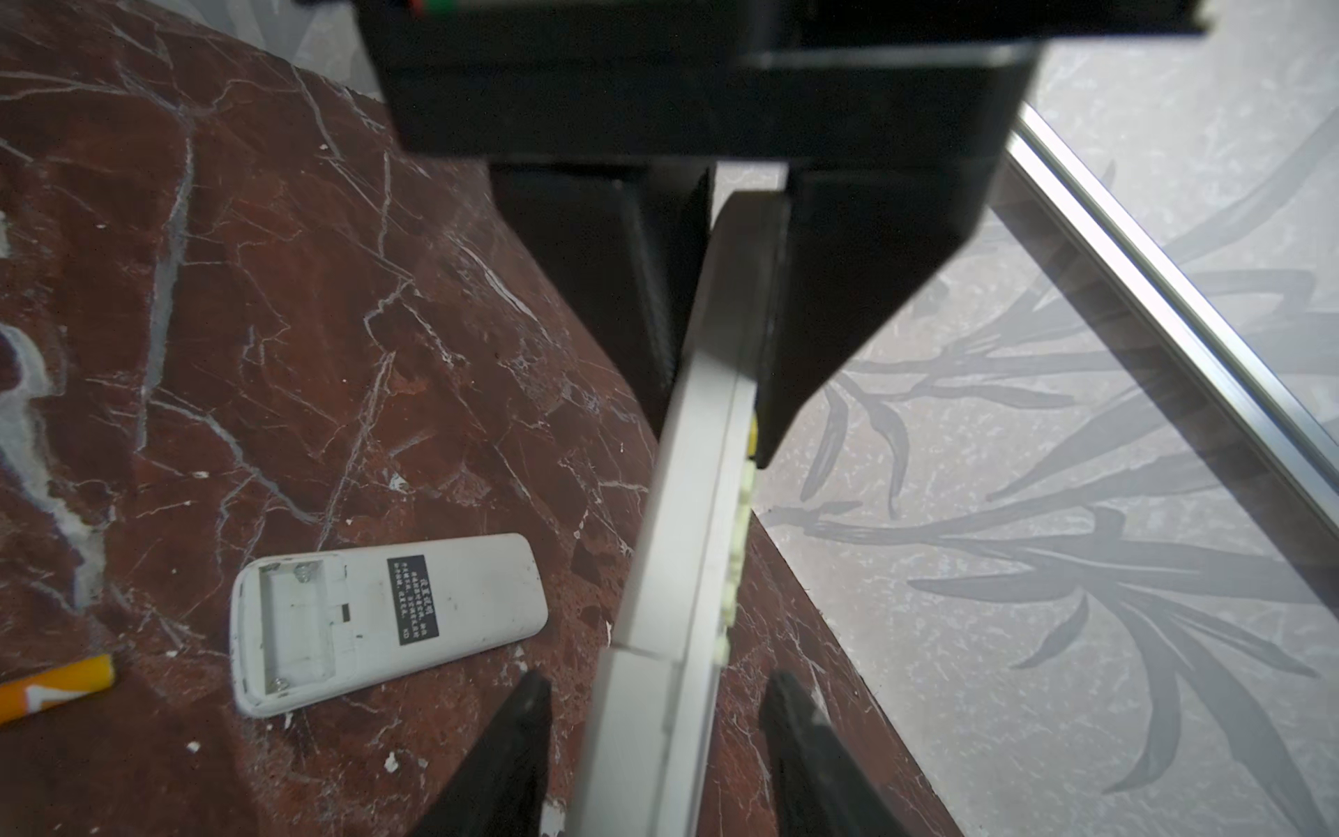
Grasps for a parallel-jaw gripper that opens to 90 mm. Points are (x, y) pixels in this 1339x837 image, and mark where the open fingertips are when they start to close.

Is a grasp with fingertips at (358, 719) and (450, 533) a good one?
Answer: Yes

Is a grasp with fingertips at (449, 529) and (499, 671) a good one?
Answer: Yes

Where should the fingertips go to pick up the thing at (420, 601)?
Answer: [[399, 532], [427, 699]]

